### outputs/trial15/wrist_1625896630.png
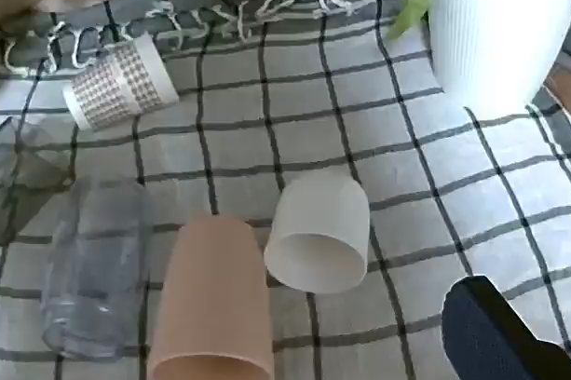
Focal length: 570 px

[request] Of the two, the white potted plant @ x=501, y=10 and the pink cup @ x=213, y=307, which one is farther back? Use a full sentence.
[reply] Between the white potted plant @ x=501, y=10 and the pink cup @ x=213, y=307, the greater distance from the camera belongs to the white potted plant.
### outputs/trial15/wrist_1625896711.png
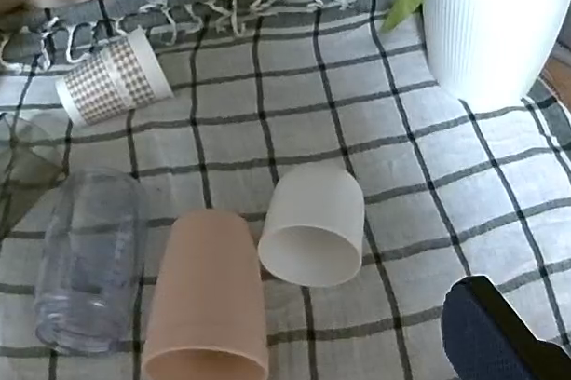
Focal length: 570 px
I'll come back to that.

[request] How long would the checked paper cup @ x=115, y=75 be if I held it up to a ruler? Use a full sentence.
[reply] Taking its longest dimension, the checked paper cup @ x=115, y=75 measures about 94 mm.
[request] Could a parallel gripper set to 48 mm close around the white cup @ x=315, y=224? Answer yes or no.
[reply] no
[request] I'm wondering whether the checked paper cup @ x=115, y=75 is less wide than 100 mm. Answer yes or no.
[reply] yes
